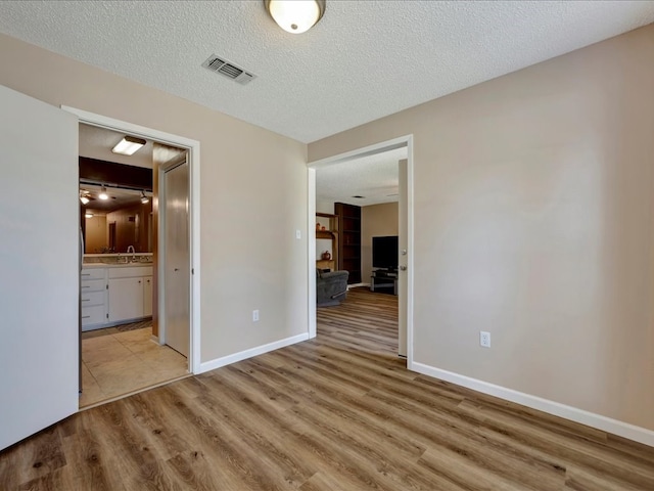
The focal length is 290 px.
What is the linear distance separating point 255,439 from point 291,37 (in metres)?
2.45

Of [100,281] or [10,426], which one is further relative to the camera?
[100,281]

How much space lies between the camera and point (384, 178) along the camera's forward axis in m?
5.83

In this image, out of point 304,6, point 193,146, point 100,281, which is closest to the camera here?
point 304,6

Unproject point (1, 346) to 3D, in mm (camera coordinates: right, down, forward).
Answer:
(-1816, 561, 1635)

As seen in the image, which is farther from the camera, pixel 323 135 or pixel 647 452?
pixel 323 135

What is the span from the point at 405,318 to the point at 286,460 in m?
1.77

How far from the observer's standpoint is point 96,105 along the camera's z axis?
214 cm

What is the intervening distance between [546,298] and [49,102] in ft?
12.0

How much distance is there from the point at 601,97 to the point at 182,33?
2.64 m

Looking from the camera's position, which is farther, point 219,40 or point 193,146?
point 193,146

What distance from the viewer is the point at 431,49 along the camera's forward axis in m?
1.92

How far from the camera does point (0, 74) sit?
1.79 meters

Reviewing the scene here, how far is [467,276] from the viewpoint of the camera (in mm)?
2398

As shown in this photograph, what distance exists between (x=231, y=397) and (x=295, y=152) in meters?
2.69

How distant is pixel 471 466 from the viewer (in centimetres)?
152

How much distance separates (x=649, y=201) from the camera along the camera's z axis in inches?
67.1

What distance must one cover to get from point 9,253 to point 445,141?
3099 millimetres

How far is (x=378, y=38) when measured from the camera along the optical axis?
5.95ft

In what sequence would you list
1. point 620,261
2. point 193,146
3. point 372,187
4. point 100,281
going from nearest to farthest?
point 620,261
point 193,146
point 100,281
point 372,187

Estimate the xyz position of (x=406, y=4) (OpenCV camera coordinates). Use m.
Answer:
(0.42, -1.28, 1.56)

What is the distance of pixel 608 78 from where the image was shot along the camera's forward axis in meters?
1.83

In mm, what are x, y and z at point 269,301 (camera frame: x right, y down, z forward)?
(-646, 623, 3277)
